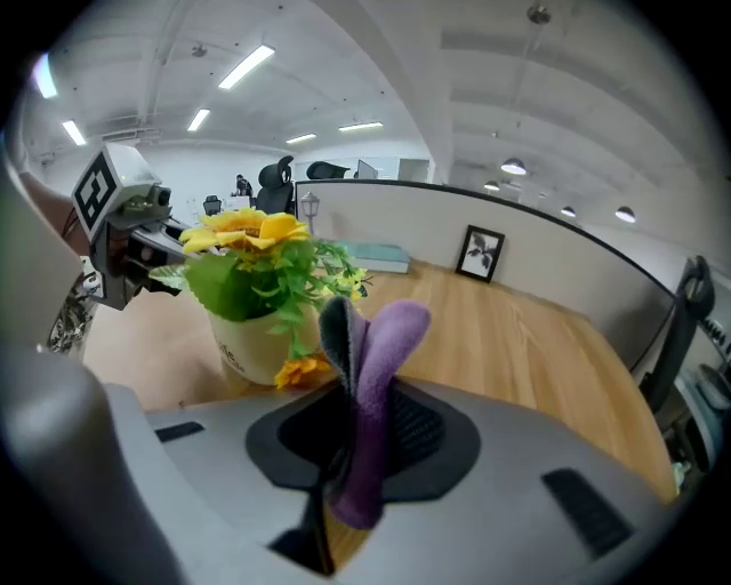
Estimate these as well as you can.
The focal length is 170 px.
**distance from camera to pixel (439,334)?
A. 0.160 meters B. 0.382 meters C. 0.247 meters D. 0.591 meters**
C

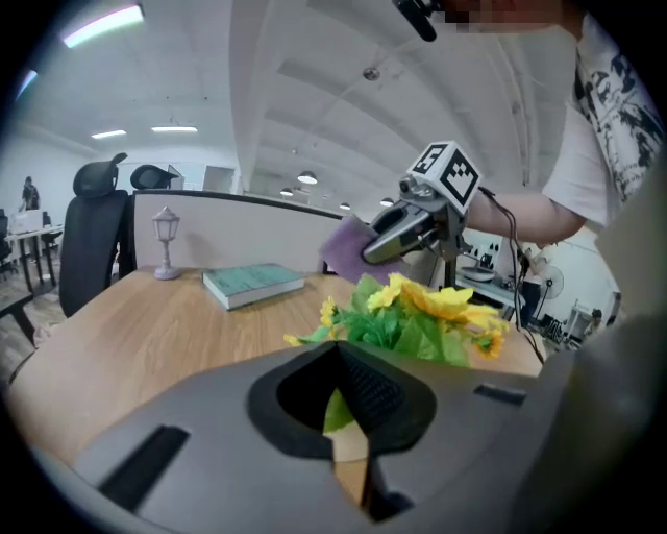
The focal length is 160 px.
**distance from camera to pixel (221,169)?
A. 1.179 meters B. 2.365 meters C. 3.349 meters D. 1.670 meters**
C

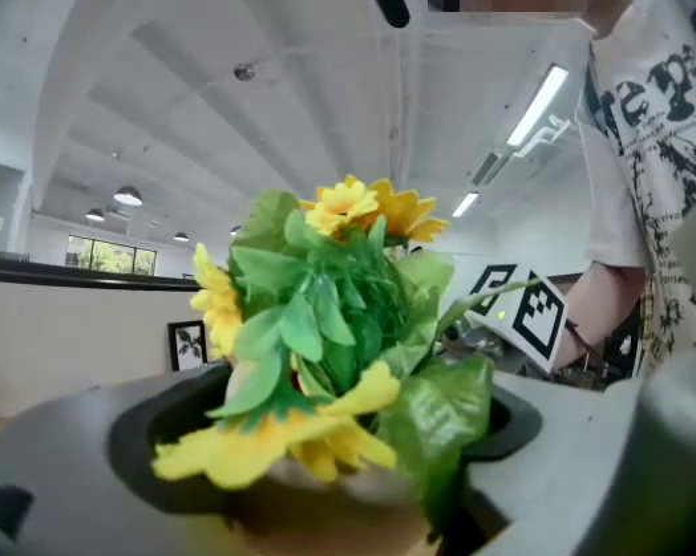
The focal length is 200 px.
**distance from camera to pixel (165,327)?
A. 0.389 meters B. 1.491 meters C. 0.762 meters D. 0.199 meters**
A

